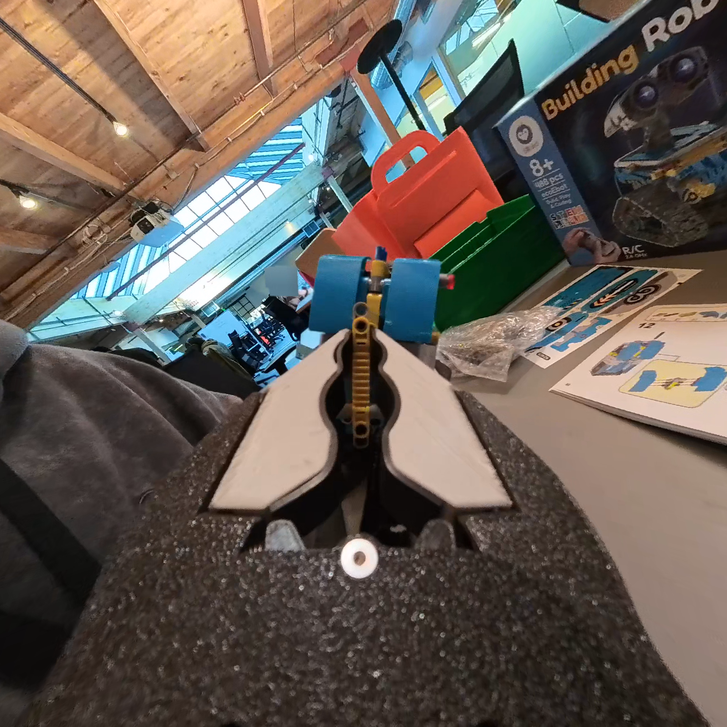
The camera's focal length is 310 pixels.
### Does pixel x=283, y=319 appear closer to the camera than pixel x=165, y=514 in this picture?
No

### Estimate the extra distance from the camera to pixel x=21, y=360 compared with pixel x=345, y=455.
Roughly 8.3 centimetres

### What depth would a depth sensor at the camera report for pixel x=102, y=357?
Roughly 34.1 centimetres

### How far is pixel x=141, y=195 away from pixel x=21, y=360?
Roughly 517.0 centimetres

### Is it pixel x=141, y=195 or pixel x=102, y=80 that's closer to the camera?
Pixel x=102, y=80

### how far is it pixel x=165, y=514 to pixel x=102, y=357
Roughly 37.7 centimetres

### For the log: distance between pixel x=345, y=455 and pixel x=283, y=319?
Roughly 339.0 centimetres

